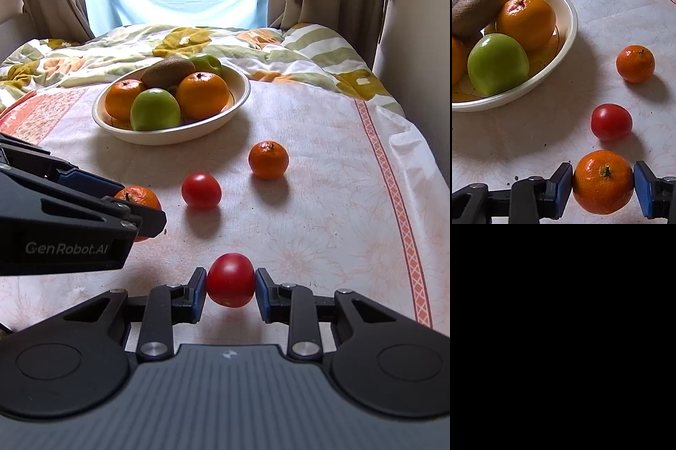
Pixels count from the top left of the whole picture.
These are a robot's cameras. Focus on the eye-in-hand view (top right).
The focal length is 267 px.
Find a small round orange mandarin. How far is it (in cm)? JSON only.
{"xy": [603, 182], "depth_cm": 13.4}
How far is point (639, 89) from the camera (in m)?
0.255
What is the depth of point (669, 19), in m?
0.324
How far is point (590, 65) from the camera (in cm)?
26.6
